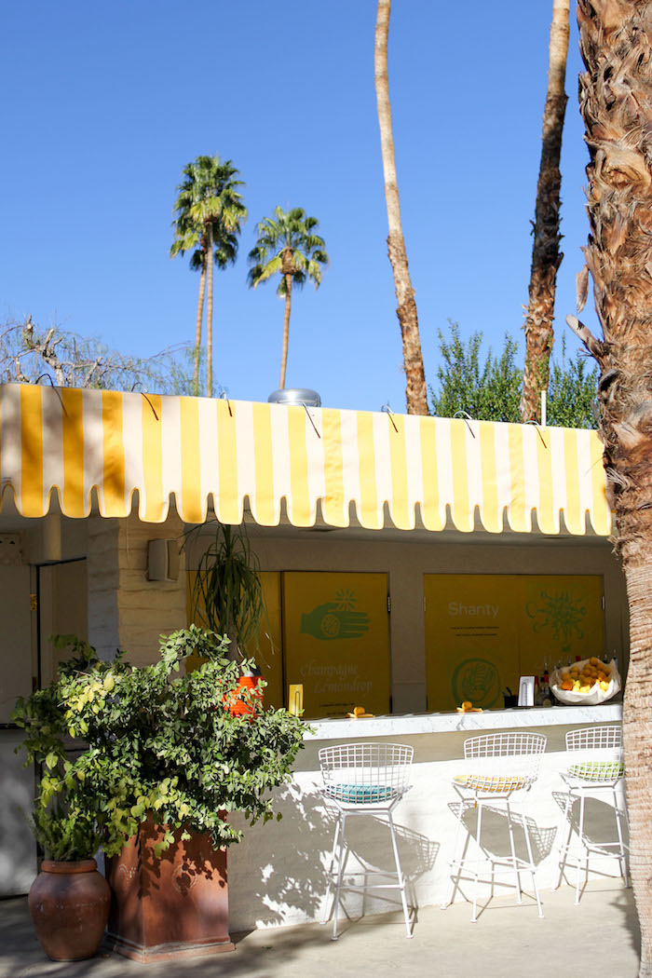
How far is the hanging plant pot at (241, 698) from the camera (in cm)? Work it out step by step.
Opposite edges: (243, 675), (243, 716)
Real size ≈ 22.7 cm
Size in the image = 716 - 675 = 41 px
Focal length ≈ 1100 px
Distance from the camera = focal length * real size / size in the image = 1100 * 22.7 / 41 = 609.0 cm
